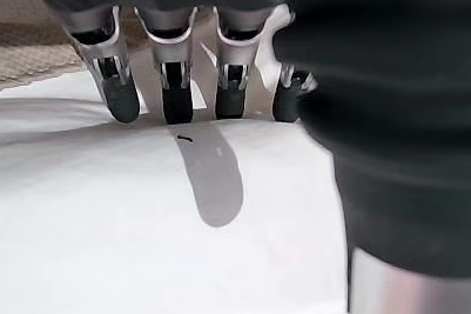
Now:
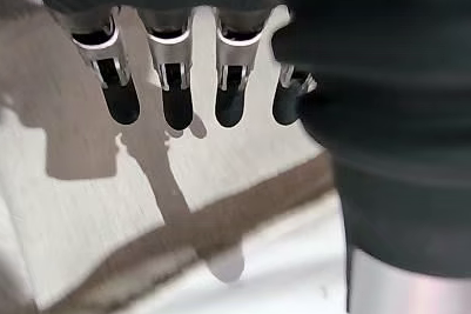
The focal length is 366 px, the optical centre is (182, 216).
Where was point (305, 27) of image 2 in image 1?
on the gripper
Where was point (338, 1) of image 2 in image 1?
on the gripper
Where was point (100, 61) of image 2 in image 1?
on the gripper
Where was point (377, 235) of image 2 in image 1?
on the gripper
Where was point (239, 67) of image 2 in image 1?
on the gripper
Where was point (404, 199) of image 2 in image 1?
on the gripper
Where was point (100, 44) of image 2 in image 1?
on the gripper
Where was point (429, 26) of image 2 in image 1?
on the gripper
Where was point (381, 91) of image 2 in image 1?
on the gripper
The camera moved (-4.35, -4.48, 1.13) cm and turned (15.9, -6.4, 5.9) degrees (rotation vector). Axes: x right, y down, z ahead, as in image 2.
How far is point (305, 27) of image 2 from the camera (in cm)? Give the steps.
Match in image 1: it moves with the camera, so can't triangulate
Depth ≈ 6.7 cm
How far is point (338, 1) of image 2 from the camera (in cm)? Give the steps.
Match in image 1: it moves with the camera, so can't triangulate
Depth ≈ 6.2 cm
